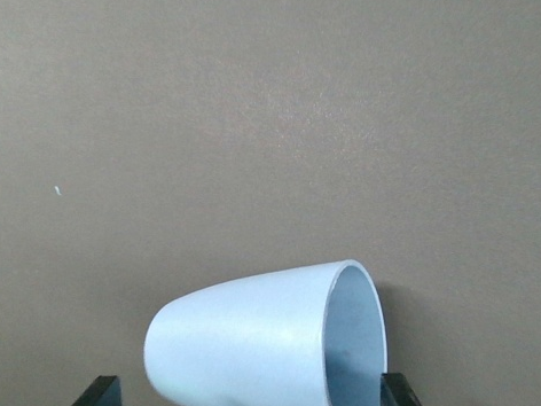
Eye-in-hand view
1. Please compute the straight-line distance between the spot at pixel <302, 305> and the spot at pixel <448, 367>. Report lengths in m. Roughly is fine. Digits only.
0.10
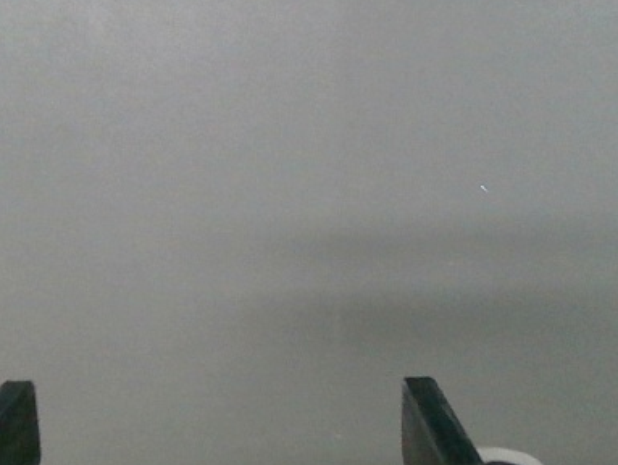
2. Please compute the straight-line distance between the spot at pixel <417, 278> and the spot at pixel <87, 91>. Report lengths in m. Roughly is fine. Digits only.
0.35
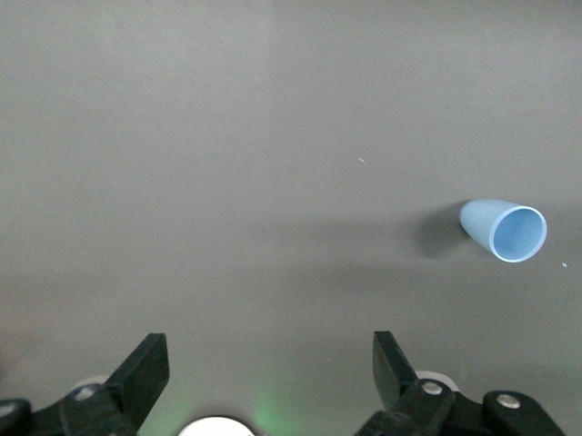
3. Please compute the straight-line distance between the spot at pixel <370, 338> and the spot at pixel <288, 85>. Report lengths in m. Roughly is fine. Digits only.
0.43
